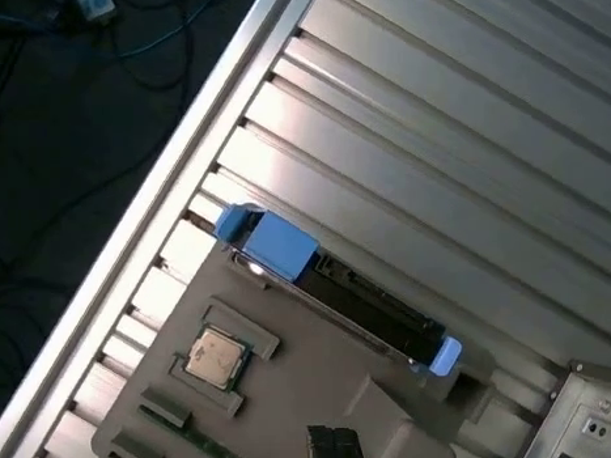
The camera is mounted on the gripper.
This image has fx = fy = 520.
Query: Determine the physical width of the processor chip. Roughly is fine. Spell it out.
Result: thirty-five millimetres
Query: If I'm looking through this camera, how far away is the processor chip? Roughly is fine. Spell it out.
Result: three hundred fifty-two millimetres
